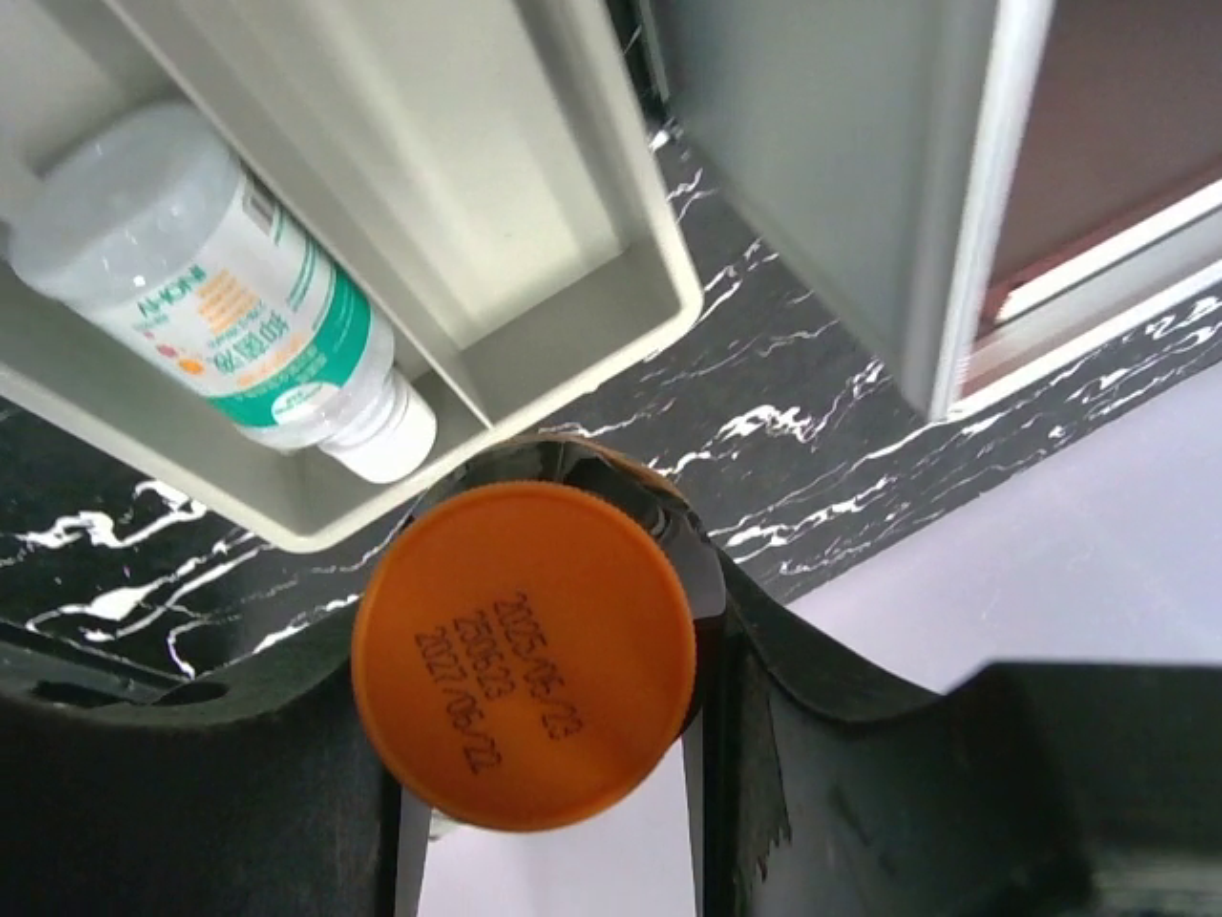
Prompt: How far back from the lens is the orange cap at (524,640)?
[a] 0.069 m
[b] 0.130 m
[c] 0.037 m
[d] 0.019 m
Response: [a] 0.069 m

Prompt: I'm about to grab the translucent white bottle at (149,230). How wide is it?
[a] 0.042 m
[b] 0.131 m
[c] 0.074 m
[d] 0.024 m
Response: [a] 0.042 m

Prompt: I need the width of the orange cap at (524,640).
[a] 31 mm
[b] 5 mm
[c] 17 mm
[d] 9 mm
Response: [a] 31 mm

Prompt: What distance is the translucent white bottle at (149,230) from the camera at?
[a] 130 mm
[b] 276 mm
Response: [a] 130 mm

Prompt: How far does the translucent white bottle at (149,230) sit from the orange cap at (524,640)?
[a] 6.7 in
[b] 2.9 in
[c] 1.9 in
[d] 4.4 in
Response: [d] 4.4 in

